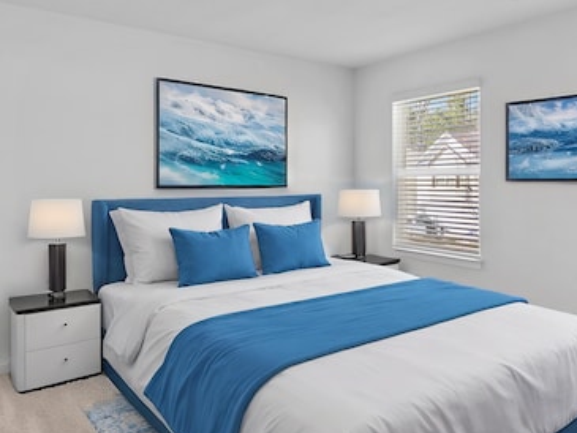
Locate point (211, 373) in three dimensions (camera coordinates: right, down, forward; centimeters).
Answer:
(-32, 63, 204)

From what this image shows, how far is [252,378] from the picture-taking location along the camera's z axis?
6.11 ft

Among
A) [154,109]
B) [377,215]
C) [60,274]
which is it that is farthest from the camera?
[377,215]

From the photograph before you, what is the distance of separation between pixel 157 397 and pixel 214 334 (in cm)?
43

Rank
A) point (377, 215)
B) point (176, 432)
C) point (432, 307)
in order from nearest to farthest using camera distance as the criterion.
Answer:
point (176, 432) < point (432, 307) < point (377, 215)

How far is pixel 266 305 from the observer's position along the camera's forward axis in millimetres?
2745

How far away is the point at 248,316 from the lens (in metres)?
2.50

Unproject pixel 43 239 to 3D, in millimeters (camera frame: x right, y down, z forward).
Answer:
(-1632, 148, 3226)

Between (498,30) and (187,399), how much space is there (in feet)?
11.7

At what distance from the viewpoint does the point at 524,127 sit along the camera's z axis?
382 centimetres

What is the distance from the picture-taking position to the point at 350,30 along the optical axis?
390cm

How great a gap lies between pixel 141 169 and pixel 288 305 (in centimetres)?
181

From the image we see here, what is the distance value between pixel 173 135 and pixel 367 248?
241cm

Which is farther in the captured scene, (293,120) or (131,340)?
(293,120)

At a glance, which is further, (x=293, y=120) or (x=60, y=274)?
(x=293, y=120)

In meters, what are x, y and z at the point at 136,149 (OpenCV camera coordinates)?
(-1.19, -0.53, 3.79)

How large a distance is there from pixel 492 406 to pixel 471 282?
2.51 metres

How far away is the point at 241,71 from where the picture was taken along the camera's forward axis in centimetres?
436

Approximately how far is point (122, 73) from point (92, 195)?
0.96 m

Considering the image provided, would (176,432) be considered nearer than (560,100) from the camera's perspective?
Yes

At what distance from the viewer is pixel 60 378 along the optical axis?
10.3 ft

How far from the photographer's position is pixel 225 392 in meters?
1.90

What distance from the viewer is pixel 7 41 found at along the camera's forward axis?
10.4ft
